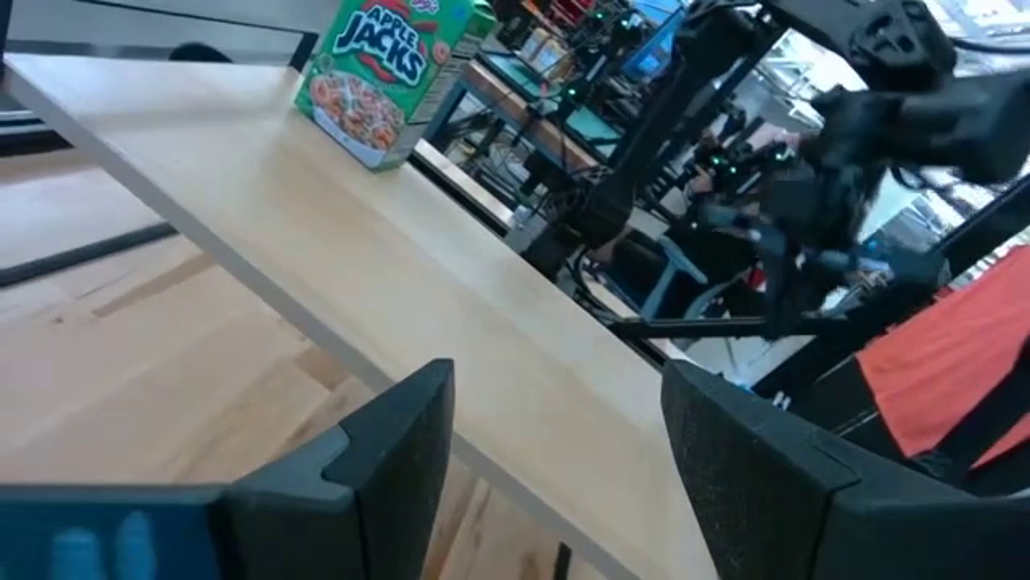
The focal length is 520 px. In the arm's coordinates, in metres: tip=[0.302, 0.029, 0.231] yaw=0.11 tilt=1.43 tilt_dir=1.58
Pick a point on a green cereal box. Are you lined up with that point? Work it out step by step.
Green cereal box: at (398, 42)
Where the gripper would land if lowered straight down: below the picture
Gap right in the picture ≈ -0.096 m
Gap up in the picture ≈ 0.259 m
Picture right, in the arm's axes = (cos(yaw), sin(yaw)) = (cos(0.11), sin(0.11)) = (0.994, 0.110)
Picture up, in the arm's axes = (-sin(yaw), cos(yaw)) = (-0.110, 0.994)
Move = gap right × picture right + gap up × picture up = -0.096 × (0.994, 0.110) + 0.259 × (-0.110, 0.994) = (-0.124, 0.247) m
New position = tip + move = (0.302, 0.029) + (-0.124, 0.247) = (0.178, 0.276) m
Distance to move = √((-0.124)² + 0.247²) = 0.276 m
Lined up (within 0.02 m)? 0.276 ≥ 0.02, so no
